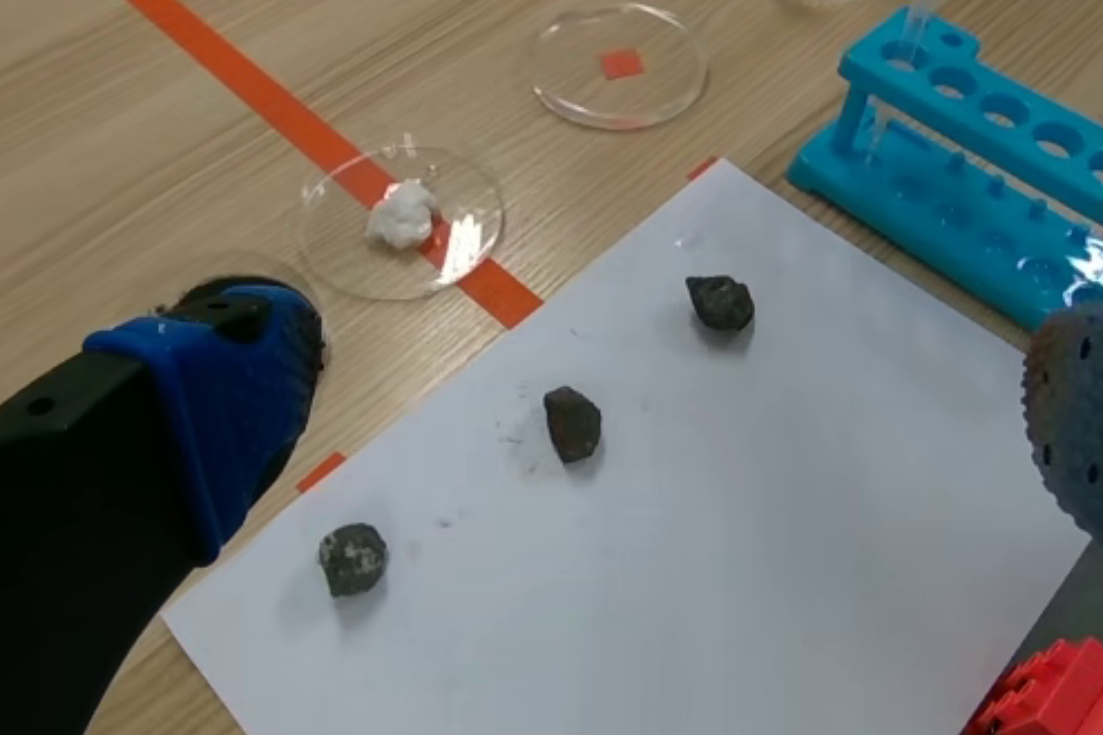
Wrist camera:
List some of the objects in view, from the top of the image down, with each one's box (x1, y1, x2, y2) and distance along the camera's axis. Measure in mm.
clear petri dish: [529, 2, 708, 132]; 448 mm
clear petri dish: [299, 139, 505, 302]; 381 mm
white cotton ball: [366, 179, 435, 250]; 373 mm
dark rock: [685, 275, 755, 331]; 343 mm
dark rock: [543, 386, 603, 465]; 313 mm
dark rock: [319, 523, 389, 596]; 280 mm

